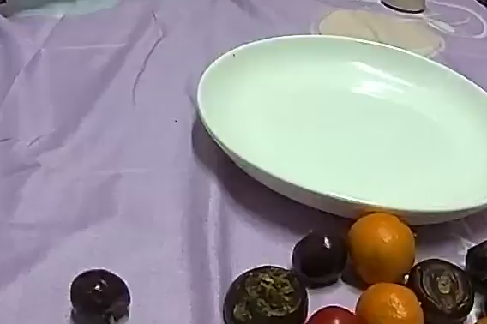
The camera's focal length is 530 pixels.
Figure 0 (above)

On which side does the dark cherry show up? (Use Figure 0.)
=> right
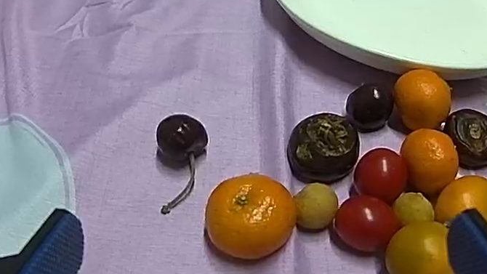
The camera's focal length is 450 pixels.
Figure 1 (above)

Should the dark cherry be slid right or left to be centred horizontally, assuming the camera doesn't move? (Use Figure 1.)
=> left
